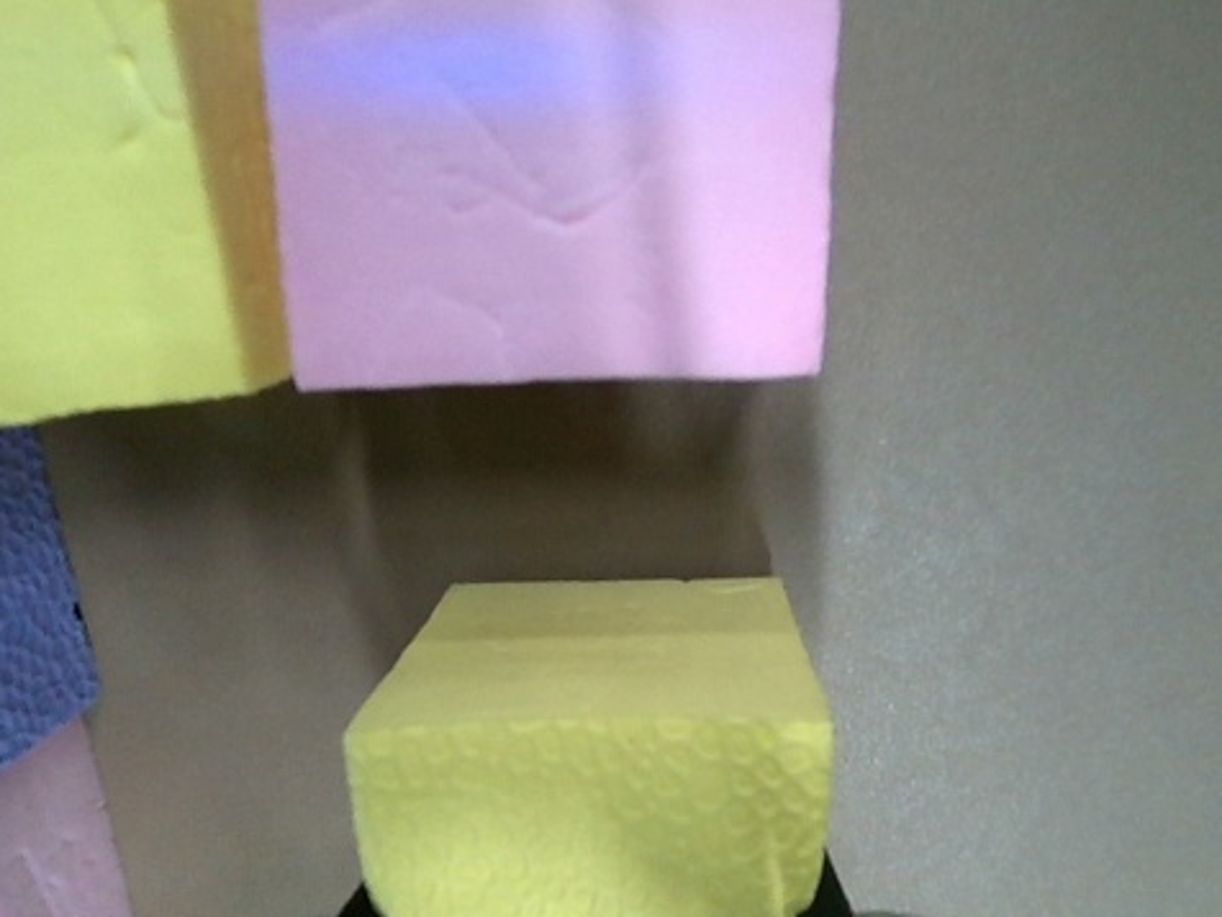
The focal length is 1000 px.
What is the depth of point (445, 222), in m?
0.11
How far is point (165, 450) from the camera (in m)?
0.18
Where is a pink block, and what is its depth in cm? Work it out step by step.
Pixel: (553, 83)
Edges: (273, 129), (830, 129)
Span in the image = 830 - 273 = 557 px
Actual span ≈ 6.2 cm
Distance from the camera = focal length · actual span / span in the image = 1000 · 6.2 / 557 = 11.1 cm
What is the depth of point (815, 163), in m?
0.11
